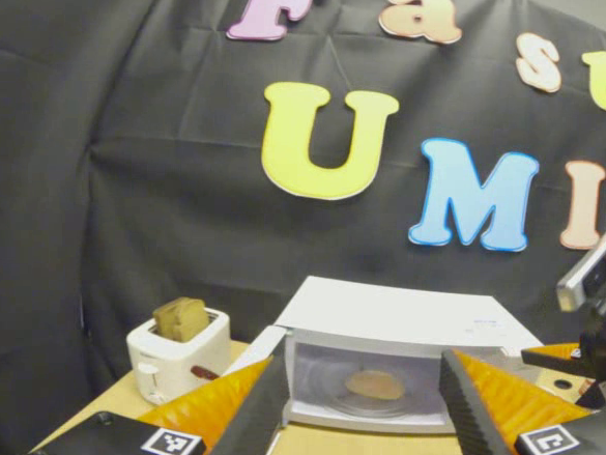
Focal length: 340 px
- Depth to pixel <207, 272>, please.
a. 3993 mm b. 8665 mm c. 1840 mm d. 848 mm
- d.
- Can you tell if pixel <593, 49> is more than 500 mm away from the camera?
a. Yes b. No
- a.
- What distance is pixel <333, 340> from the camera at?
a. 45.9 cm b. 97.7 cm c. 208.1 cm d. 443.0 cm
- a.
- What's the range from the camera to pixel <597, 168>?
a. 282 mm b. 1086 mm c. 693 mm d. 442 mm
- c.
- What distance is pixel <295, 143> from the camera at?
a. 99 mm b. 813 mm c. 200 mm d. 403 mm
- b.
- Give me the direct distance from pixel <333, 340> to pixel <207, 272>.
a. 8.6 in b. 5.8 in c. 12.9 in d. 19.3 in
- d.
